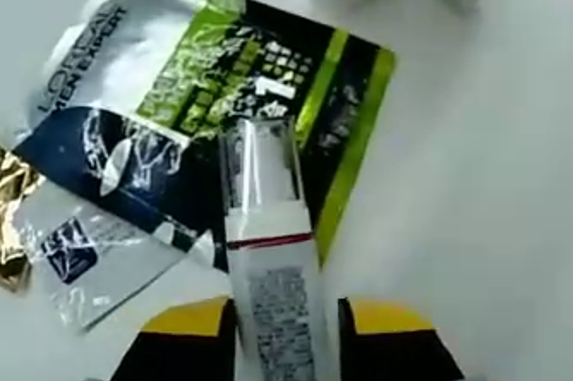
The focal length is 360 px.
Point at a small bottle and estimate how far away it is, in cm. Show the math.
Location: (268, 227)
Endpoints: (234, 295), (319, 280)
Apparent size = sqrt((319 - 234)**2 + (295 - 280)**2) = 86 px
True size ~ 2.6 cm
Distance = focal length * true size / apparent size = 360 * 2.6 / 86 = 10.9 cm
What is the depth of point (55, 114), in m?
0.146
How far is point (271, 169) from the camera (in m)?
0.118
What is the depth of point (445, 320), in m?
0.130
